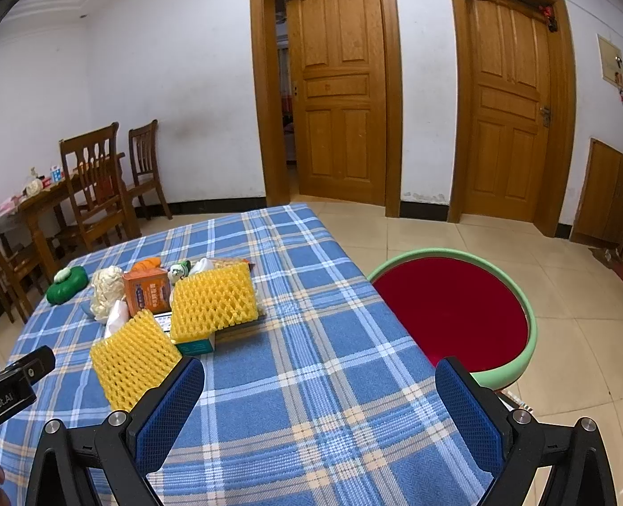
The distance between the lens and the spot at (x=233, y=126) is 6.0 feet.
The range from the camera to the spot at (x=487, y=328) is 1.2 feet.
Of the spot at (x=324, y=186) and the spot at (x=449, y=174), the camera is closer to the spot at (x=449, y=174).
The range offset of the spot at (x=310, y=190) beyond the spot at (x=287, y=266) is 6.5 feet.
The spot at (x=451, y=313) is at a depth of 1.3 feet.
